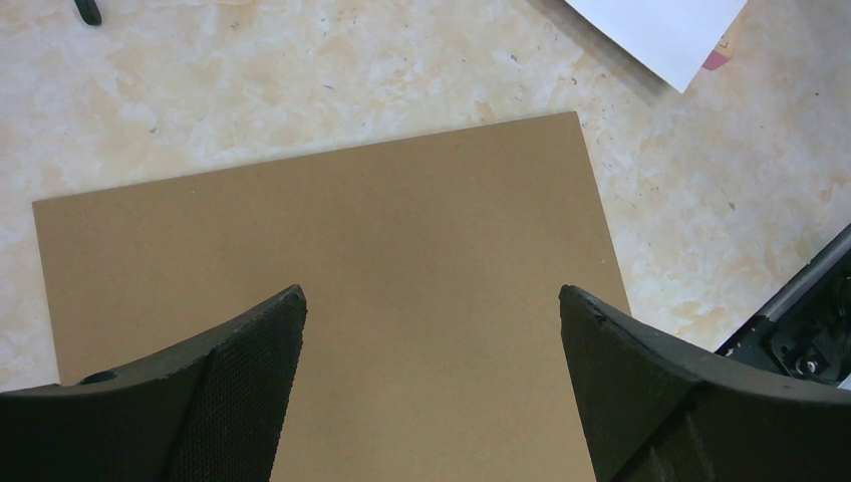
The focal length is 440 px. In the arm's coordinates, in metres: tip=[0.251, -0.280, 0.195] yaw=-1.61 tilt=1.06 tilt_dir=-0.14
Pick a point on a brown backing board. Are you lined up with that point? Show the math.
Brown backing board: at (430, 231)
Going straight down, the gripper lands at: (392, 309)
Offset right in the image ~ 0.028 m
Offset up in the image ~ 0.059 m
Image right, in the arm's axes = (cos(yaw), sin(yaw)) = (cos(-1.61), sin(-1.61)) = (-0.039, -0.999)
Image up, in the arm's axes = (-sin(yaw), cos(yaw)) = (0.999, -0.039)
Move = offset right * image right + offset up * image up = 0.028 * (-0.039, -0.999) + 0.059 * (0.999, -0.039) = (0.058, -0.030) m
Goal = tip + move = (0.251, -0.280) + (0.058, -0.030) = (0.309, -0.310) m
Length of the move = sqrt(0.058**2 + (-0.030)**2) = 0.065 m
Lined up (within 0.02 m)? 0.065 >= 0.02, so no
